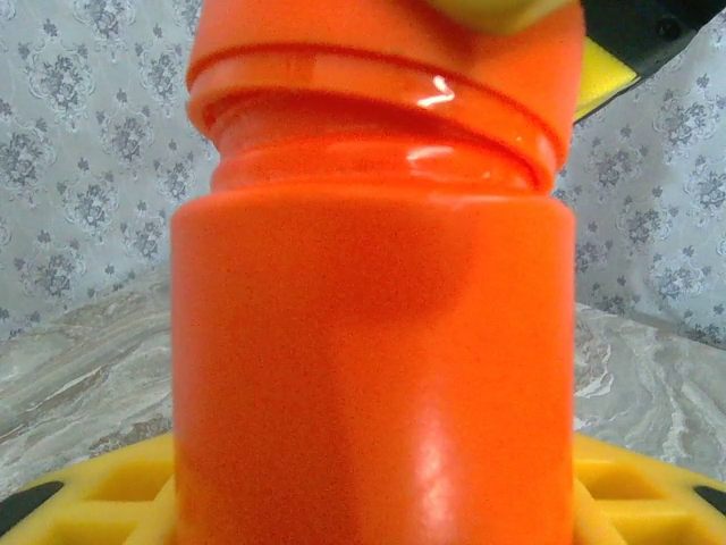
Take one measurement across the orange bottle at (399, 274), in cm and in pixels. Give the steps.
Physical size ≈ 5.1 cm
Edge pixels: (172, 269), (572, 279)
Size in pixels = √((572 - 172)² + (279 - 269)²) = 400 px
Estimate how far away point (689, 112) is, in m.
0.51
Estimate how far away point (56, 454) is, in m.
0.34
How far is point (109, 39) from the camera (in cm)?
46.6
